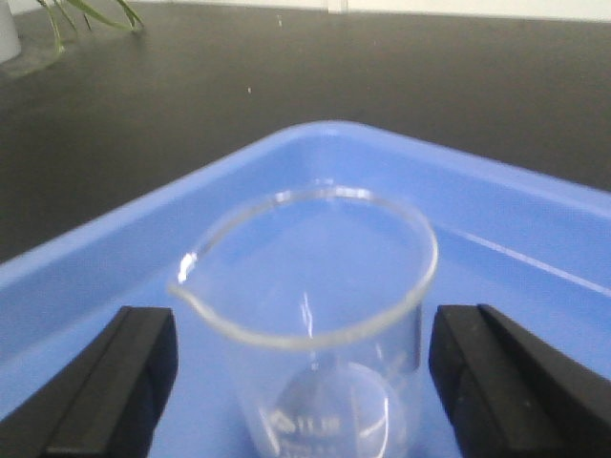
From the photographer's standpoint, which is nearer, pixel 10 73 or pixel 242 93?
pixel 242 93

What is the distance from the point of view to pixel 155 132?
1.214 ft

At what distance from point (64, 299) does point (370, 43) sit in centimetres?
41.7

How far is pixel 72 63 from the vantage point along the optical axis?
58.1cm

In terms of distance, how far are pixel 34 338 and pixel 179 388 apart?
0.07 metres

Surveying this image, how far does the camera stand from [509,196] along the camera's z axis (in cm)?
19.6

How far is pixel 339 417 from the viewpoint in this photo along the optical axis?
131 mm

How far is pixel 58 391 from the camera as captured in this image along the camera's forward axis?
0.264 feet

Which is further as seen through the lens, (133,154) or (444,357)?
(133,154)

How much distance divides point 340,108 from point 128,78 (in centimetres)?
26.0

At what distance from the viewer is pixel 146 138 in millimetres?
361

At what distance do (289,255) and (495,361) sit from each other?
0.339 feet

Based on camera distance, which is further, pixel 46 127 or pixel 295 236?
pixel 46 127

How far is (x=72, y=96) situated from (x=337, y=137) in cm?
34.0

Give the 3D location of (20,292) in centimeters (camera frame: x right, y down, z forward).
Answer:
(-11.1, 3.0, 18.4)

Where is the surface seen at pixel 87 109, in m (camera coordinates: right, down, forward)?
(-0.202, -0.097, 0.435)

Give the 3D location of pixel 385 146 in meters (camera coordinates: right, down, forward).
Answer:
(0.040, -0.035, 0.239)

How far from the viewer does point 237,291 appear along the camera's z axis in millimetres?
175

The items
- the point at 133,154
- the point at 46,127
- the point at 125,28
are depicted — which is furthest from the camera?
the point at 125,28

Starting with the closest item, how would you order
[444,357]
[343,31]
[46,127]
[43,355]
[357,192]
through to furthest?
1. [444,357]
2. [43,355]
3. [357,192]
4. [46,127]
5. [343,31]

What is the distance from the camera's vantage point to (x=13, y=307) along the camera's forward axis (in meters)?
0.18

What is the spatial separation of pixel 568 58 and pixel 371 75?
0.17 m

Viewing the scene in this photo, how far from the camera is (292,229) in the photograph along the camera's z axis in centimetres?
19.0
